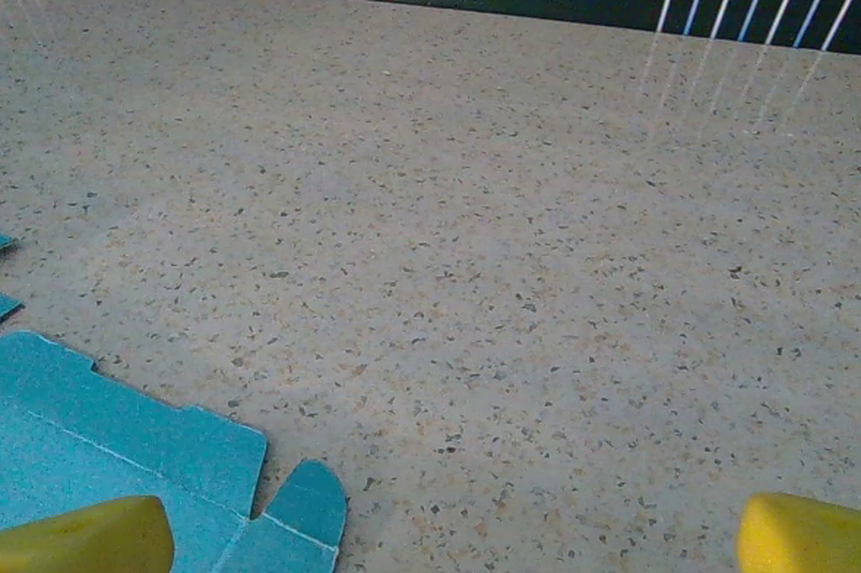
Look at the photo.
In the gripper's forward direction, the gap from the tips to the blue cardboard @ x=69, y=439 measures 0.074 meters.
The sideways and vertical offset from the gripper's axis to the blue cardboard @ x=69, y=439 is 0.120 meters left and 0.043 meters down.
